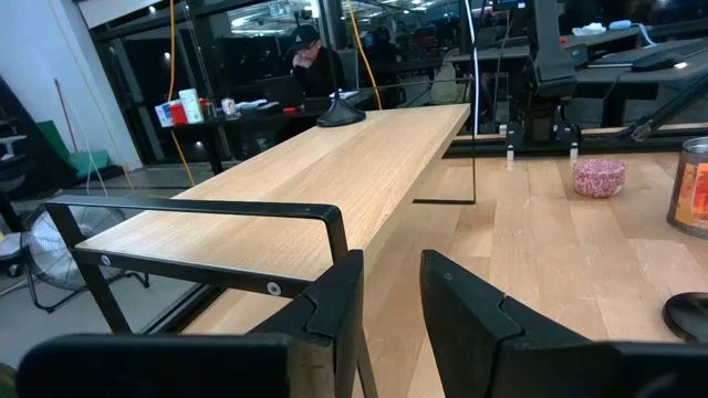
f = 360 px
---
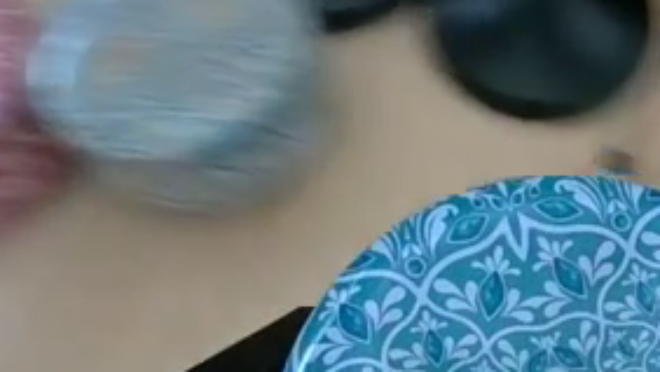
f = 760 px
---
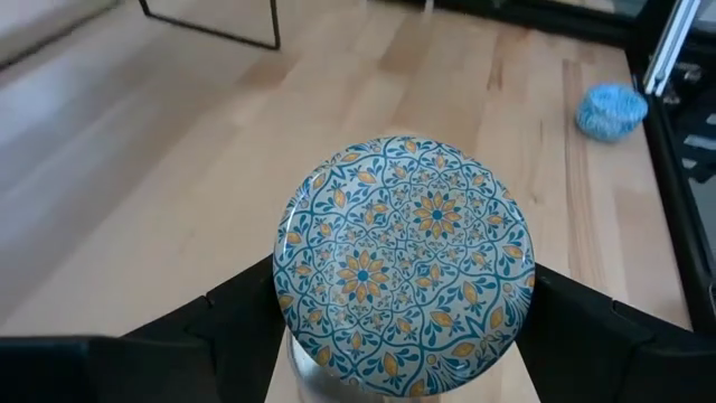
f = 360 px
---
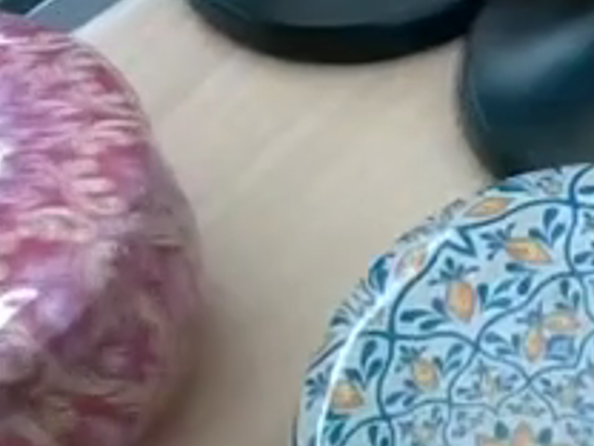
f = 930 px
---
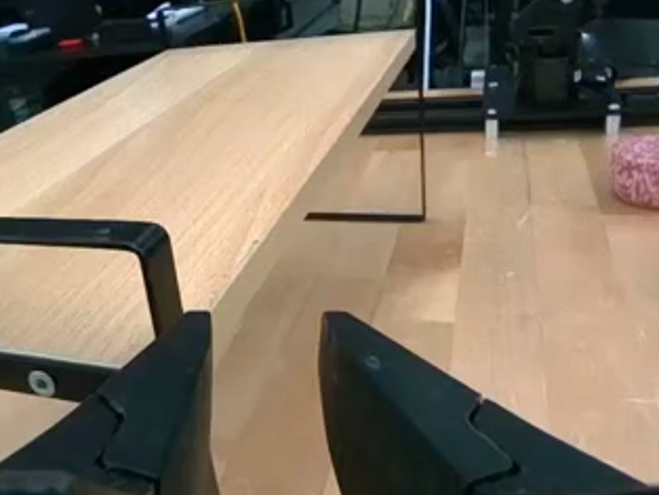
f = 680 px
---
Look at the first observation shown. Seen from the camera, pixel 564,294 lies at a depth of 33cm.
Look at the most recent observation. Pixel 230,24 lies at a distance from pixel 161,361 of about 242cm.
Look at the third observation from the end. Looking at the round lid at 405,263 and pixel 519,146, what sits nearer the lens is the round lid at 405,263.
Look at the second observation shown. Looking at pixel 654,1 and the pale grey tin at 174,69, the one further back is pixel 654,1.
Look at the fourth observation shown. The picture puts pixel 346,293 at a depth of 14cm.
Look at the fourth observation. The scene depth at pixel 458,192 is 15cm.
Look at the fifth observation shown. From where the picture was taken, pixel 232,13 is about 234cm away.
